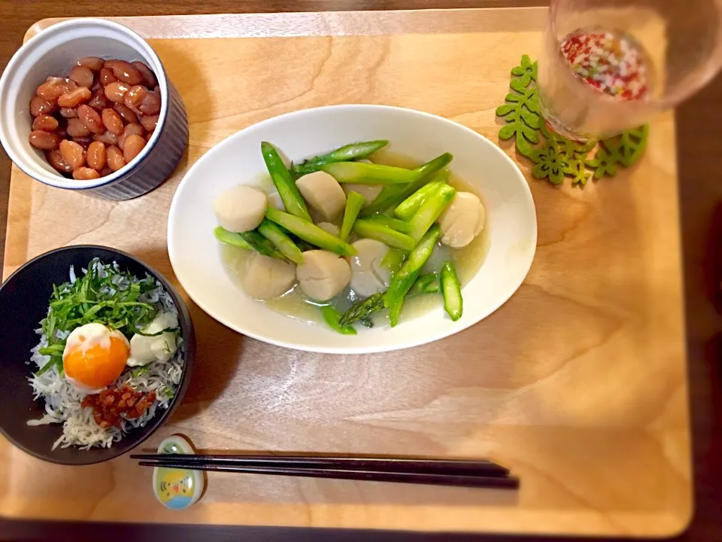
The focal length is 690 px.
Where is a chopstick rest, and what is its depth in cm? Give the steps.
Position in the image: (177, 478)
Endpoints: (174, 435), (180, 509)
Span in the image = sqrt((180 - 174)**2 + (509 - 435)**2) = 74 px
True span ~ 4.3 cm
Distance = focal length * true span / span in the image = 690 * 4.3 / 74 = 40.1 cm
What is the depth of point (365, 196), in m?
0.451
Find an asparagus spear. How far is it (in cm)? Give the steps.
Position in the image: (409, 273)
Endpoints: (389, 321), (436, 224)
Span in the image = sqrt((436 - 389)**2 + (321 - 224)**2) = 108 px
True span ~ 6.7 cm
Distance = focal length * true span / span in the image = 690 * 6.7 / 108 = 42.8 cm
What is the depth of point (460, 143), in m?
0.421
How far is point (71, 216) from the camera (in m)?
0.433
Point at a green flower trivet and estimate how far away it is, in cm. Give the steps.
Position in the image: (555, 145)
Endpoints: (502, 105), (629, 166)
Span in the image = sqrt((629 - 502)**2 + (166 - 105)**2) = 141 px
True span ~ 8.5 cm
Distance = focal length * true span / span in the image = 690 * 8.5 / 141 = 41.6 cm
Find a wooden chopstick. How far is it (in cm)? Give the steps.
Position in the image: (351, 473)
Endpoints: (141, 464), (517, 482)
Span in the image = sqrt((517 - 141)**2 + (482 - 464)**2) = 376 px
True span ~ 21.3 cm
Distance = focal length * true span / span in the image = 690 * 21.3 / 376 = 39.1 cm
